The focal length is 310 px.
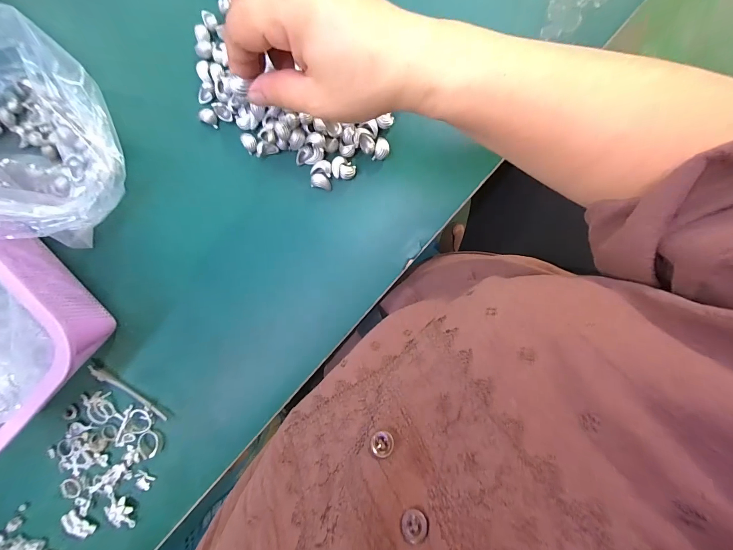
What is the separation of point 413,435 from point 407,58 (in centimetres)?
19.5

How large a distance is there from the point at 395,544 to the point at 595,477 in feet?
0.299

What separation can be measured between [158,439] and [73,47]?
1.322ft

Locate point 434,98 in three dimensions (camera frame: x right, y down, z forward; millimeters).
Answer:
(37, -96, 167)

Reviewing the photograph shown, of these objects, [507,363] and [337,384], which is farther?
[337,384]

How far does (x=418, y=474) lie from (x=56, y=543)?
0.483 meters

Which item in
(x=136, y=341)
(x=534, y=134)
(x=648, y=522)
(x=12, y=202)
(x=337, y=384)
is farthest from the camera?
(x=136, y=341)

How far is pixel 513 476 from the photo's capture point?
0.433ft

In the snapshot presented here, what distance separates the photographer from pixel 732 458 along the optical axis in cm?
9.4

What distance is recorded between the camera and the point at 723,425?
0.097 m

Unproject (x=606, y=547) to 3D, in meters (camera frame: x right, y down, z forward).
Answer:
(0.085, 0.097, 0.110)

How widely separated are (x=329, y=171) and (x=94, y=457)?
1.326ft

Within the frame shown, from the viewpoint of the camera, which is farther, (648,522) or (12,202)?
(12,202)

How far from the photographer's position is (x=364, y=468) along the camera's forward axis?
15.7 centimetres

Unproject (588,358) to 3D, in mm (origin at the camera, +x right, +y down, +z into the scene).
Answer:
(95, 36, 131)

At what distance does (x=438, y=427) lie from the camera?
161 mm

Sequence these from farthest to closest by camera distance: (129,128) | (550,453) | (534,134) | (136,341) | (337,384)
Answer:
(136,341) > (129,128) > (337,384) > (534,134) > (550,453)

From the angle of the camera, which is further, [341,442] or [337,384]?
[337,384]

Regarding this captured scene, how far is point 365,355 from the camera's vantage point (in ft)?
0.744

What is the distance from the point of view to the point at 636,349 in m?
0.125

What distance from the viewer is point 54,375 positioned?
0.249 meters

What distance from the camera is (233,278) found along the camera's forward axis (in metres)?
0.387

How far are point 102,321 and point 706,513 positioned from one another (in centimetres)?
42.2
